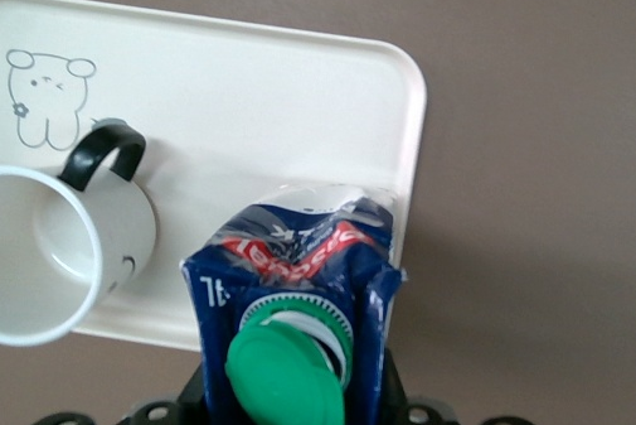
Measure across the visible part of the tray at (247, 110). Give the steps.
True size ≈ 22.3 cm
Edges: (148, 342), (194, 16)
Size in the image = sqrt((194 - 148)^2 + (342 - 16)^2) = 329 px
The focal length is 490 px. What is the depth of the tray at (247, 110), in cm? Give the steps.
Distance = focal length * true size / size in the image = 490 * 22.3 / 329 = 33.2 cm
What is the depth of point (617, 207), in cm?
32.1
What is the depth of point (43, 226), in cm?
31.1
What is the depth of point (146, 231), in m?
0.317
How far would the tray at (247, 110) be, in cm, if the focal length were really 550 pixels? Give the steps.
Distance = focal length * true size / size in the image = 550 * 22.3 / 329 = 37.3 cm
